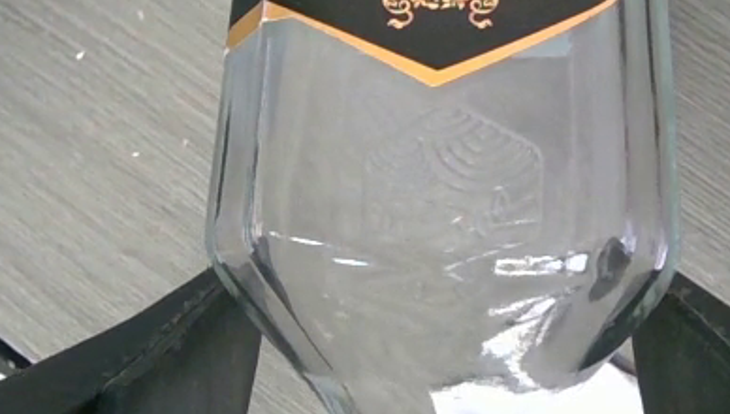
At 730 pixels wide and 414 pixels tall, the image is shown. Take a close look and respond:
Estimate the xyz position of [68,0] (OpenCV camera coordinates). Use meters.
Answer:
(-0.126, -0.089, 0.363)

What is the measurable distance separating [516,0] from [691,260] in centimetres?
22.9

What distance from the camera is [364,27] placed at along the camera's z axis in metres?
0.109

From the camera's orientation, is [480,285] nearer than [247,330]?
Yes

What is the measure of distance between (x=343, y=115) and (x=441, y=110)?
0.013 metres

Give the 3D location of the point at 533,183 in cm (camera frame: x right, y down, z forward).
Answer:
(2.2, -0.3, 10.4)

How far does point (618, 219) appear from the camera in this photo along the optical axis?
0.104m

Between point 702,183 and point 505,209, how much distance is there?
22.6cm

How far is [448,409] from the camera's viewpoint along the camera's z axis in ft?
0.366

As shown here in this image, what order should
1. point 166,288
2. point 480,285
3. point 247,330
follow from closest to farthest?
point 480,285 < point 247,330 < point 166,288

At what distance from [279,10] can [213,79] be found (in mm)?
245

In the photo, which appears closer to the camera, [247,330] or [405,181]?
[405,181]

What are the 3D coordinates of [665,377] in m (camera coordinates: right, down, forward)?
(0.047, 0.026, 0.122)

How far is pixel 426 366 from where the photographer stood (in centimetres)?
11.0

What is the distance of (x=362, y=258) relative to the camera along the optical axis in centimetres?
10.6

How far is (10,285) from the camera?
38.3 centimetres

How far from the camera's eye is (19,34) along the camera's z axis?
371mm

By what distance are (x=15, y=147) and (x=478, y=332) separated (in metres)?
0.320

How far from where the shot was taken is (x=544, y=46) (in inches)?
4.18

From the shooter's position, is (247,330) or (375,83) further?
(247,330)

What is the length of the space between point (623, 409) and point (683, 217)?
78 mm

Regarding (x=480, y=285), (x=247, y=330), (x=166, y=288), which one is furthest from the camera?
(x=166, y=288)

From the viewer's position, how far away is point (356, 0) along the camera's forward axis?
0.110 metres
